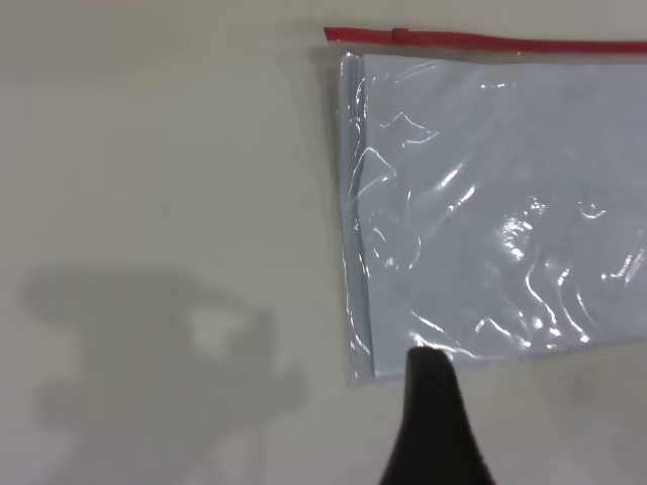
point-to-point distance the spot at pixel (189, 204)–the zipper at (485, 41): 248 millimetres
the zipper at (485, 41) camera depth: 461 millimetres
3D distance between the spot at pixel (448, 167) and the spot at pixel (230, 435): 234 millimetres
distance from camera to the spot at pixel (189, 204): 399 millimetres
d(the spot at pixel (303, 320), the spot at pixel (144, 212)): 123 millimetres
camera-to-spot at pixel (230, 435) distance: 387 millimetres
